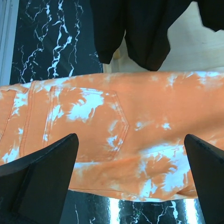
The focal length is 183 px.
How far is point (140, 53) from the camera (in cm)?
25.1
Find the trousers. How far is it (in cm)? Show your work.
Location: (148, 121)
Opposite edges: (134, 73), (134, 200)
Size in the image = 200 - 73 = 127 px
Physical size ≈ 22.7 cm
Depth = focal length * physical size / size in the image = 183 * 22.7 / 127 = 32.7 cm
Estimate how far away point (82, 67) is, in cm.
41.5
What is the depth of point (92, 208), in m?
0.34
